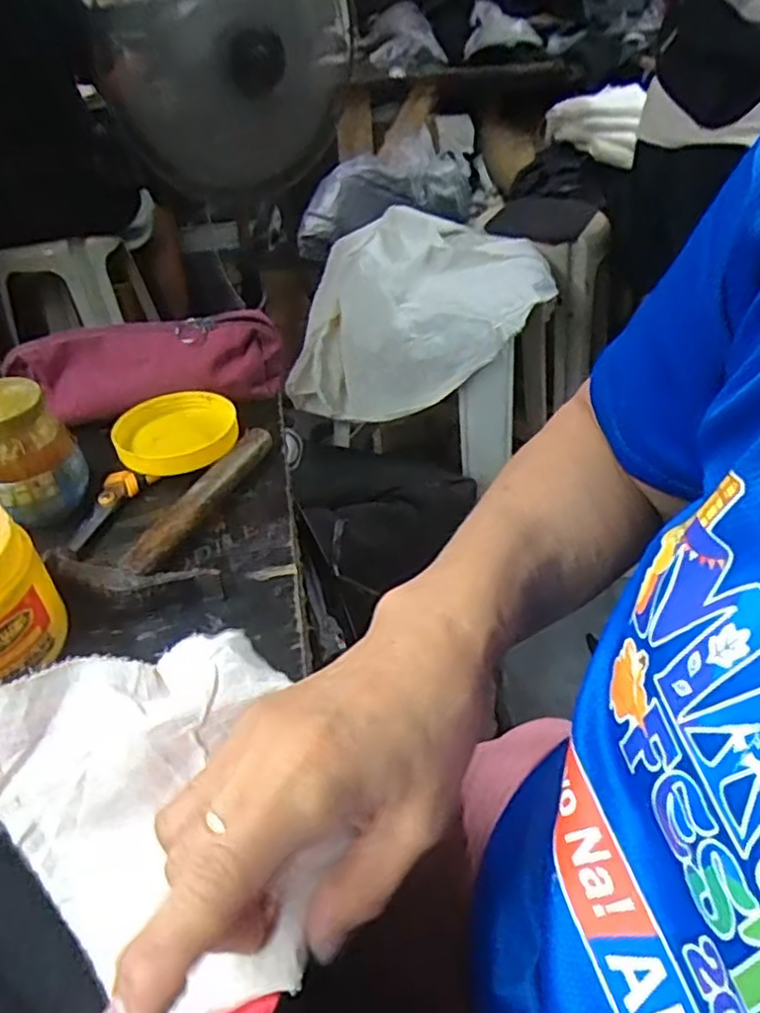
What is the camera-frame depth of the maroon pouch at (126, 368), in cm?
58.4
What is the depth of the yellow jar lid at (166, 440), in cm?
55.1
